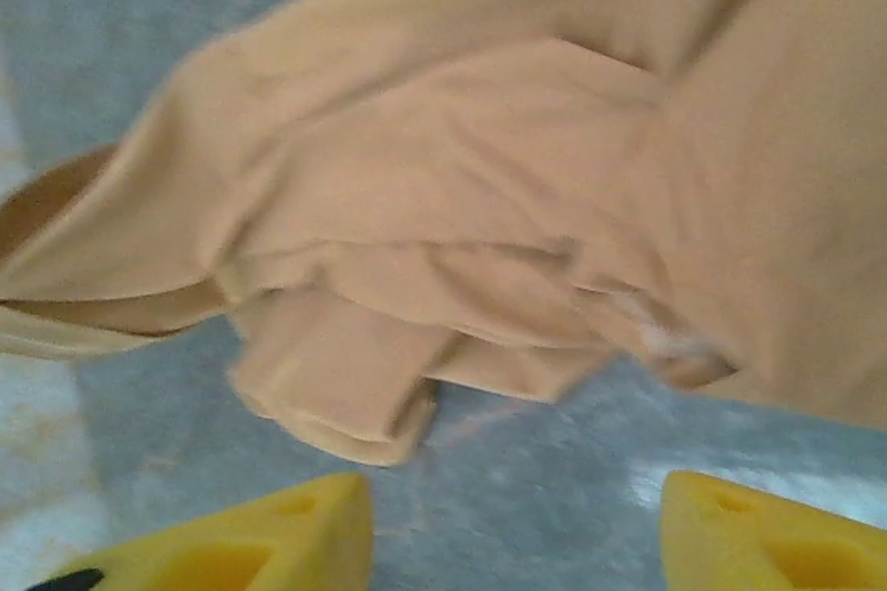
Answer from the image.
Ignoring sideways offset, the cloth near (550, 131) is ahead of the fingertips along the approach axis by 12.7 centimetres.
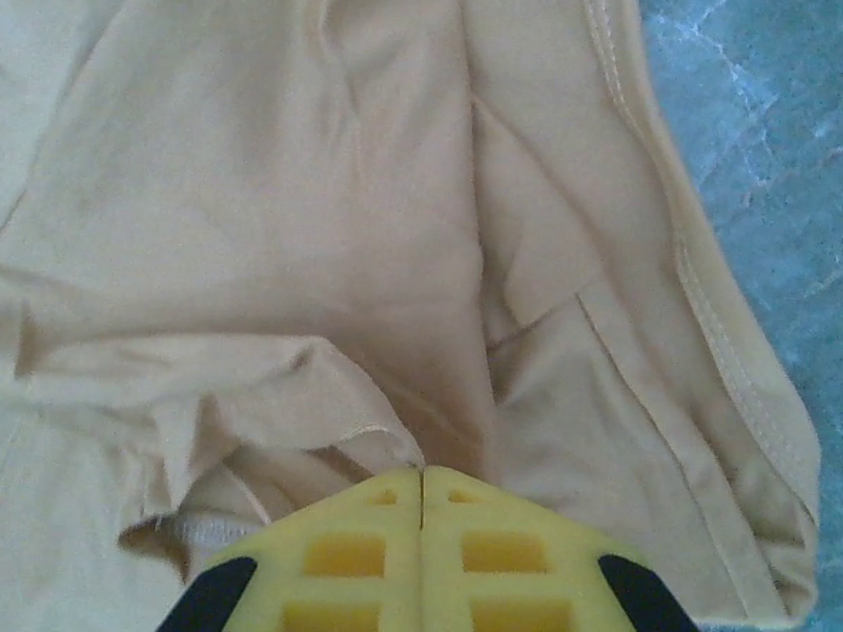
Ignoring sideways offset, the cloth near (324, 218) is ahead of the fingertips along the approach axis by 6.7 centimetres.
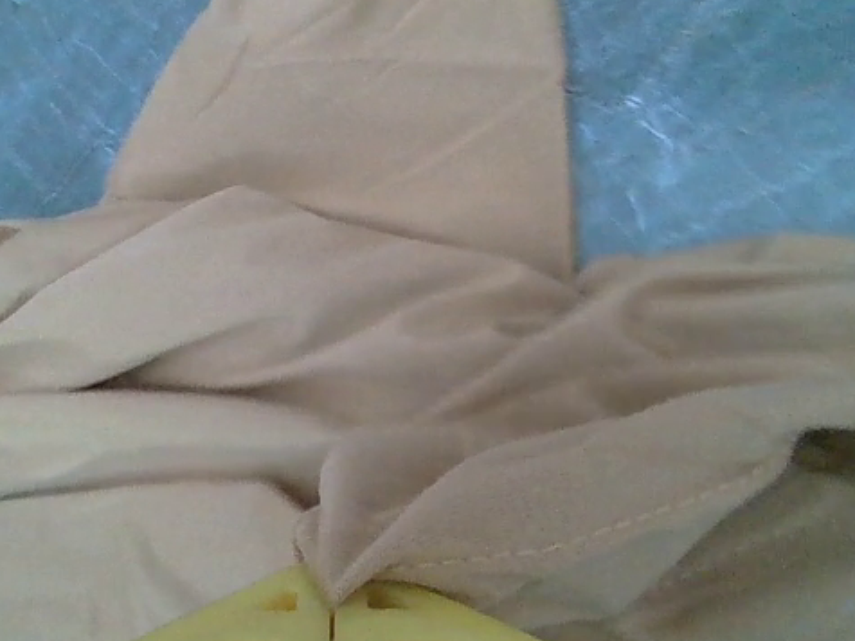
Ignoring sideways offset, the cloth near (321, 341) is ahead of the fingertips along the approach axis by 9.6 centimetres.
